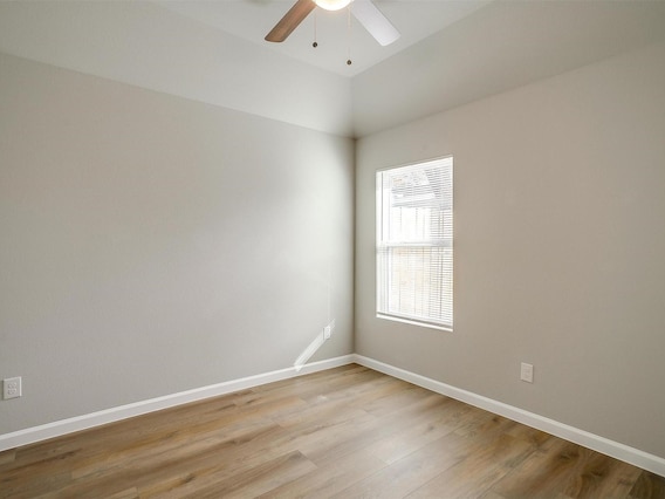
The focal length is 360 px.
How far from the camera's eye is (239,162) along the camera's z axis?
322 centimetres

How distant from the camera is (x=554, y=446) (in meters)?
2.29

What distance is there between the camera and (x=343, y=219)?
400cm

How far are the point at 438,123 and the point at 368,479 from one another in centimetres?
277

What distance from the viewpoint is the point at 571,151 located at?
238 centimetres

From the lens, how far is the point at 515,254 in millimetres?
2684

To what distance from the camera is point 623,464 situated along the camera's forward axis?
210cm

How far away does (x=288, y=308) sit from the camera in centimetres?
354

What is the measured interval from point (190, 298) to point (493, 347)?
2444 millimetres

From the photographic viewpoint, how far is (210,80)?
2.86 meters

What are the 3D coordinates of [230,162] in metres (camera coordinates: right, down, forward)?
(-0.89, -0.76, 3.16)

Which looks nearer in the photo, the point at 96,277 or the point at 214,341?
the point at 96,277

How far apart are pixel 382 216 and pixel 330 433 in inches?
86.5

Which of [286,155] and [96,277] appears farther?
[286,155]

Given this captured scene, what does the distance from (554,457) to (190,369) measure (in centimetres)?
264

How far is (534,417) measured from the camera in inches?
100

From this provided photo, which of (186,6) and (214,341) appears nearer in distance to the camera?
(186,6)

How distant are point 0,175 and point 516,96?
11.4 ft

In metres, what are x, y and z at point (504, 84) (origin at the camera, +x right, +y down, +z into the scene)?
(1.27, -1.22, 2.67)

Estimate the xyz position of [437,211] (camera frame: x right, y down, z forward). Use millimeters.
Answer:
(955, -347, 3289)

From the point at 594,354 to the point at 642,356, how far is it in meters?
0.24
